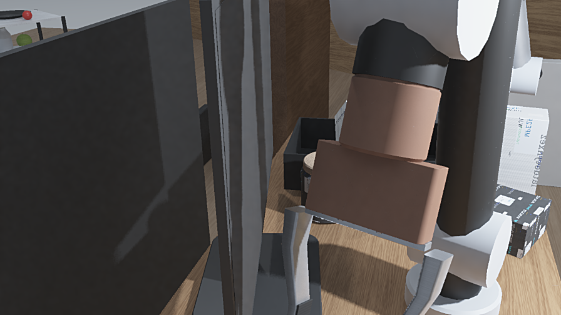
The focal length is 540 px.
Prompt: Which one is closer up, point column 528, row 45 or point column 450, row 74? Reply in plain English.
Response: Measured from the camera, the closer of point column 528, row 45 and point column 450, row 74 is point column 450, row 74.

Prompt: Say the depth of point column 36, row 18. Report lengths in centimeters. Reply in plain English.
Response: Point column 36, row 18 has a depth from the camera of 238 cm.

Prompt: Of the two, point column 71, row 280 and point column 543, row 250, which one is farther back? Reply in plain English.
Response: Comparing point column 71, row 280 with point column 543, row 250, the object at greater depth is point column 71, row 280.

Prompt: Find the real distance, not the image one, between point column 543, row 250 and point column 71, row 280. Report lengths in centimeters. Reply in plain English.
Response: Measured in 3D, the distance from point column 543, row 250 to point column 71, row 280 is 80 cm.

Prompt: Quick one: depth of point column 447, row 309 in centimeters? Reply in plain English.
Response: Point column 447, row 309 lies at roughly 67 cm from the camera.

